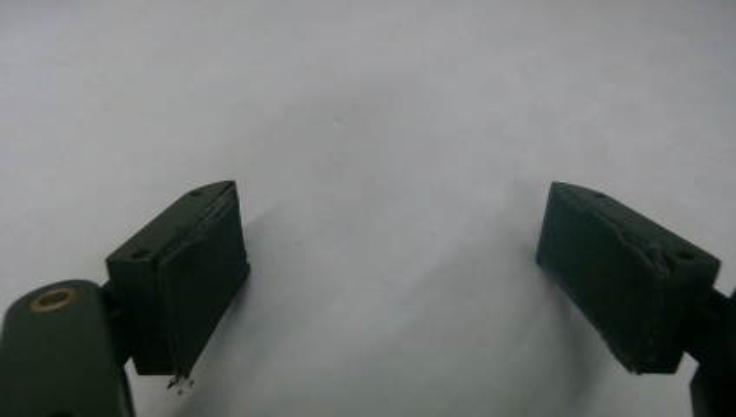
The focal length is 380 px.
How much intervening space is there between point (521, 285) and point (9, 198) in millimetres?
147

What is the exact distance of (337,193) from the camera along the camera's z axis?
0.111 metres

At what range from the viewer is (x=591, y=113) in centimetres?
12.4

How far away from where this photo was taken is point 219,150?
4.58 inches

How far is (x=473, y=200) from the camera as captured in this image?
4.33 inches

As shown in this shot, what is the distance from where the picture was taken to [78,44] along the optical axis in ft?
0.440

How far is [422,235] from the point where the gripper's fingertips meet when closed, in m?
0.010

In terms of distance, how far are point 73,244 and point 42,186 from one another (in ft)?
0.076

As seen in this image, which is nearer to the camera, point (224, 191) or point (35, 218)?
point (224, 191)

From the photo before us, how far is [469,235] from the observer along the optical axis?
0.346ft

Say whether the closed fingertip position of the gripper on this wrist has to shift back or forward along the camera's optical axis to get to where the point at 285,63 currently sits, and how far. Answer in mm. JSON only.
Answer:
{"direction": "forward", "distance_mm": 20}

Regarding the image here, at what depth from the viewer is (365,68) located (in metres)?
0.131

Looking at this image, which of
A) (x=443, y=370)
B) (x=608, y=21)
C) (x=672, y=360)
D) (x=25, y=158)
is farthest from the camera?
(x=608, y=21)

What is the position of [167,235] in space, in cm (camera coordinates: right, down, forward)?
(-3.5, 0.5, 6.5)

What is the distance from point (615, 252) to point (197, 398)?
95mm

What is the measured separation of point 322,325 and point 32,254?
0.269ft

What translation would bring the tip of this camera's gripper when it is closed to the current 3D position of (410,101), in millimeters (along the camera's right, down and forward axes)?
(4, -38, 14)

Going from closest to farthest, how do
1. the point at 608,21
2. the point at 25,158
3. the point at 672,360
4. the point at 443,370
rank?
the point at 672,360 → the point at 443,370 → the point at 25,158 → the point at 608,21

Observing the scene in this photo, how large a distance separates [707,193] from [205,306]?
140 millimetres

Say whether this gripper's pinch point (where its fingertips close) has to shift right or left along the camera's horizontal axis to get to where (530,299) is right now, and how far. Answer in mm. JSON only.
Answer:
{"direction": "right", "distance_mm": 33}

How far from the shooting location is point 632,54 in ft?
0.442

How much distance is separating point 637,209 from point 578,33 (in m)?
0.072

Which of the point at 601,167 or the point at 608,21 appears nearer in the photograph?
the point at 601,167

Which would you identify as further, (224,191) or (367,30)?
(367,30)

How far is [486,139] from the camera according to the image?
11.9 cm

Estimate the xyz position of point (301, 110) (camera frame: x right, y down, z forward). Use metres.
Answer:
(-0.022, -0.032, 0.123)

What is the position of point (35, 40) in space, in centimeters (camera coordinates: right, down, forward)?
(-11.9, -6.0, 13.4)
